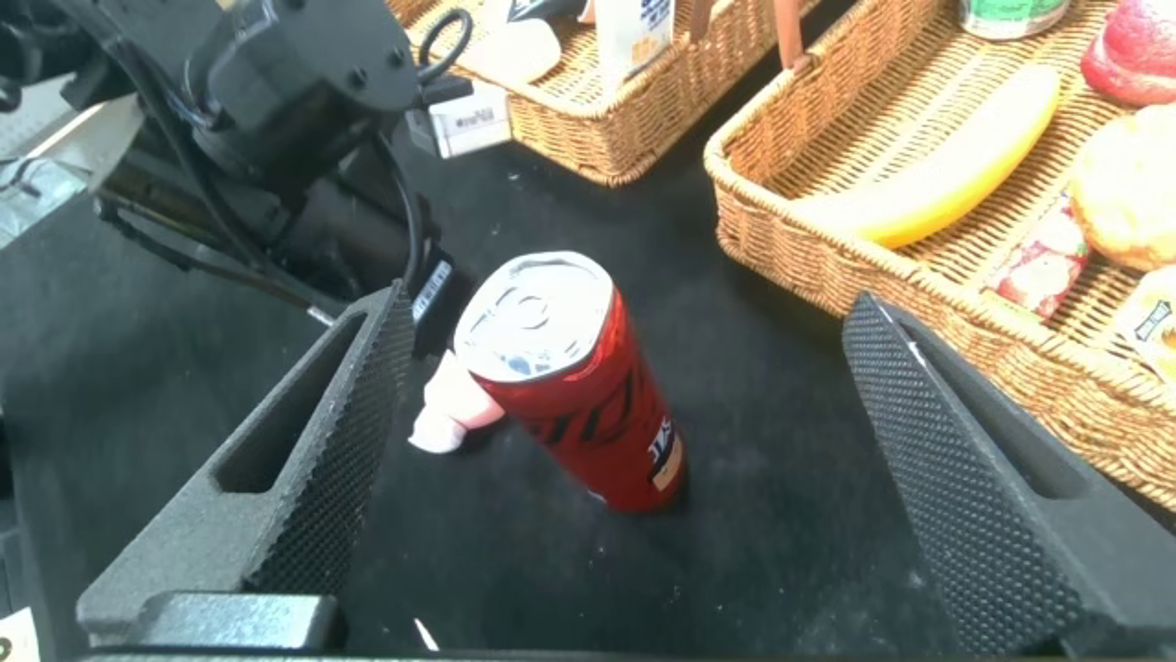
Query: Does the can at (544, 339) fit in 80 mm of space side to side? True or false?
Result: True.
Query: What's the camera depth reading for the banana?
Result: 309 mm.
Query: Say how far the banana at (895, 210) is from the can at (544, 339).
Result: 219 mm.
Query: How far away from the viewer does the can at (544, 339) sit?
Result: 196 mm.
